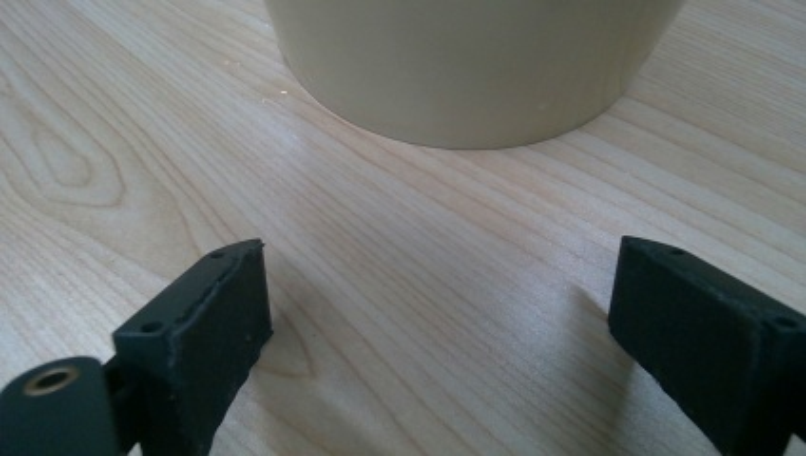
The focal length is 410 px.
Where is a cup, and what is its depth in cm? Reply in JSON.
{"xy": [449, 73], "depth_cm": 10.0}
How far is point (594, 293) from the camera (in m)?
0.104
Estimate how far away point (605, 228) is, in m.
0.113
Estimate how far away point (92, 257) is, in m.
0.109
